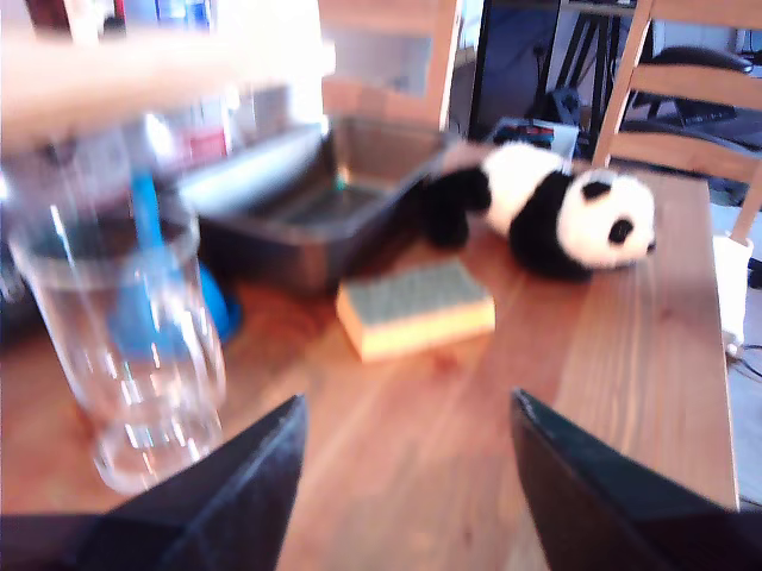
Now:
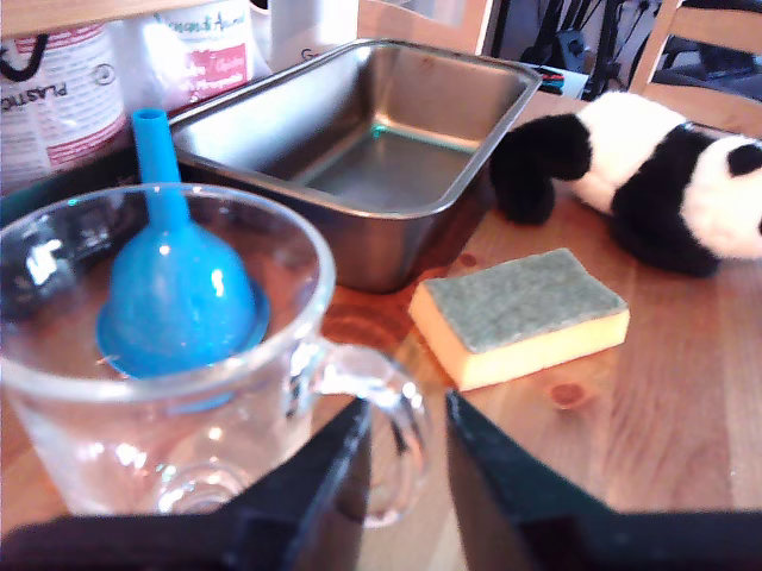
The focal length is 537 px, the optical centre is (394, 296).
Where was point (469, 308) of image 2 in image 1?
[372, 302]
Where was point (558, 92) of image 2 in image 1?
[547, 144]
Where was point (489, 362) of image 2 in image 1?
[381, 338]
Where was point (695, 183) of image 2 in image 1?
[564, 212]
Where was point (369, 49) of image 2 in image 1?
[329, 125]
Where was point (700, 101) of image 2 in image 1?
[665, 145]
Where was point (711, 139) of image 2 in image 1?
[574, 178]
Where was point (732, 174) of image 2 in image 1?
[586, 203]
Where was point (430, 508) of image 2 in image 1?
[326, 431]
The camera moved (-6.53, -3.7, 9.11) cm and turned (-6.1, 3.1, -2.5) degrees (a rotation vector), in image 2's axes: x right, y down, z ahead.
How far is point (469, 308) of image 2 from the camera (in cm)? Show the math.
In image 1: (372, 302)
Lens distortion: small
With the camera's turn undone = (372, 302) rotated by (6.1, -3.1, 2.5) degrees = (344, 243)
Shift in x = 344 - 469 = -125 px
Pixels from centre = 344 - 394 = -50 px
Depth = (focal length * move right - pixels from centre * move ahead) / shift = (537 * (-6.53) - (-50) * 9.11) / (-125) = (-3506.61 - (-455.5)) / (-125) = -3051.11 / (-125) = 24.4 cm
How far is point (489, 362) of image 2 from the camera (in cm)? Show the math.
In image 1: (381, 338)
Lens distortion: small
With the camera's turn undone = (381, 338) rotated by (6.1, -3.1, 2.5) degrees = (351, 280)
Shift in x = 351 - 489 = -138 px
Pixels from centre = 351 - 394 = -43 px
Depth = (focal length * move right - pixels from centre * move ahead) / shift = (537 * (-6.53) - (-43) * 9.11) / (-138) = (-3506.61 - (-391.73)) / (-138) = -3114.88 / (-138) = 22.6 cm
